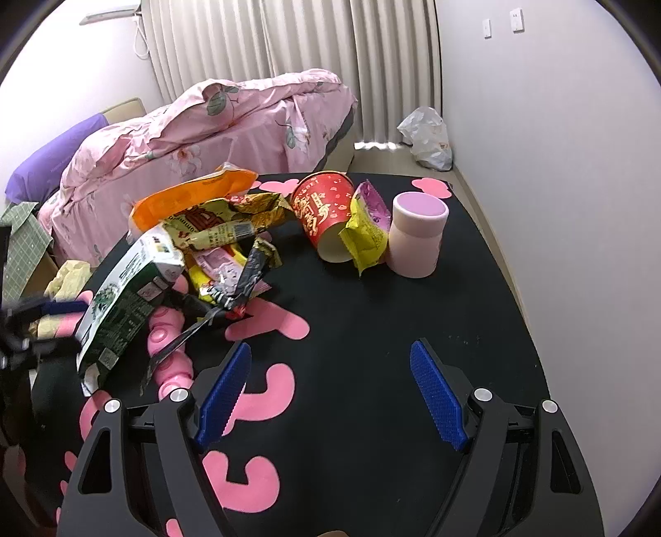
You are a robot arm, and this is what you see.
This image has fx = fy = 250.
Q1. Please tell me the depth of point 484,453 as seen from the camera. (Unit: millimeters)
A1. 45 millimeters

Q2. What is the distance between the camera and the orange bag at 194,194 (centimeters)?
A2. 21.9 centimeters

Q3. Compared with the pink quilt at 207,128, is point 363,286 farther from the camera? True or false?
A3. False

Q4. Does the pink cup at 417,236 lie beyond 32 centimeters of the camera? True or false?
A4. False

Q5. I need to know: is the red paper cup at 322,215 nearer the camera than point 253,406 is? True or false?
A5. False

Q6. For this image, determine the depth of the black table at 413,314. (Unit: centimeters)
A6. 20.1 centimeters

